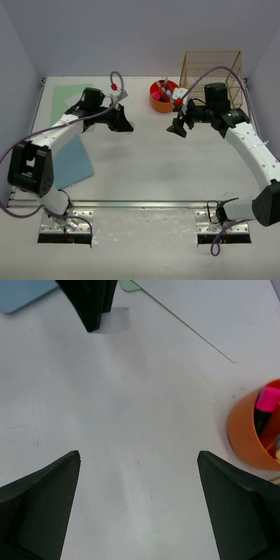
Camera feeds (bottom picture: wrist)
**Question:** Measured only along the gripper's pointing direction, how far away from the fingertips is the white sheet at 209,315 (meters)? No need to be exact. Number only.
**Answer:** 0.41

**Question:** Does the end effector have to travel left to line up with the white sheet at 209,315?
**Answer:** No.

